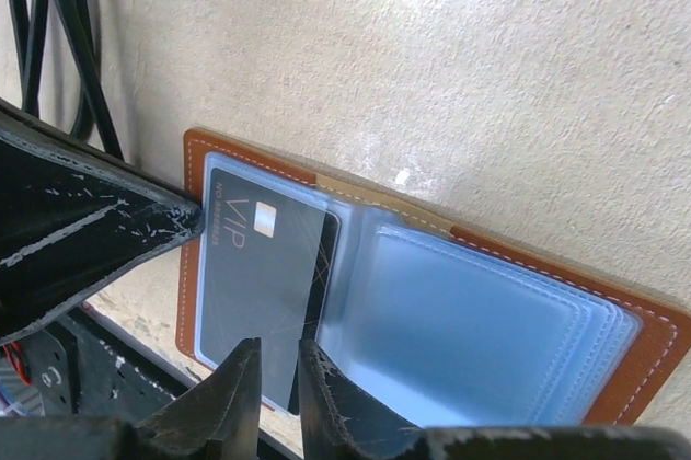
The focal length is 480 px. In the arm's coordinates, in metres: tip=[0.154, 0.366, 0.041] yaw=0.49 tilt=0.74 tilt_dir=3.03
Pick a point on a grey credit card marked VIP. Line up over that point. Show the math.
Grey credit card marked VIP: at (266, 257)
Spot straight below the gripper: (317, 323)
Offset right in the picture ≈ -0.022 m
Offset up in the picture ≈ 0.020 m
Picture right, in the arm's axes = (cos(yaw), sin(yaw)) = (cos(0.49), sin(0.49)) = (0.882, 0.471)
Picture up, in the arm's axes = (-sin(yaw), cos(yaw)) = (-0.471, 0.882)
Move = offset right · picture right + offset up · picture up = -0.022 · (0.882, 0.471) + 0.020 · (-0.471, 0.882) = (-0.029, 0.007) m
Goal = tip + move = (0.154, 0.366) + (-0.029, 0.007) = (0.125, 0.373) m
Distance to move = √((-0.029)² + 0.007²) = 0.030 m
Already lined up (within 0.02 m)? 0.030 ≥ 0.02, so no
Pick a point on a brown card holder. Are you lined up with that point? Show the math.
Brown card holder: at (669, 333)
Spot straight below the gripper: (317, 323)
Offset right in the picture ≈ 0.091 m
Offset up in the picture ≈ 0.026 m (measured in the arm's xy plane; from this camera angle, the point appears below the landing spot)
Picture right, in the arm's axes = (cos(yaw), sin(yaw)) = (cos(0.49), sin(0.49)) = (0.882, 0.471)
Picture up, in the arm's axes = (-sin(yaw), cos(yaw)) = (-0.471, 0.882)
Move = offset right · picture right + offset up · picture up = 0.091 · (0.882, 0.471) + 0.026 · (-0.471, 0.882) = (0.068, 0.066) m
Goal = tip + move = (0.154, 0.366) + (0.068, 0.066) = (0.222, 0.432) m
Distance to move = √(0.068² + 0.066²) = 0.095 m
Lined up (within 0.02 m)? 0.095 ≥ 0.02, so no
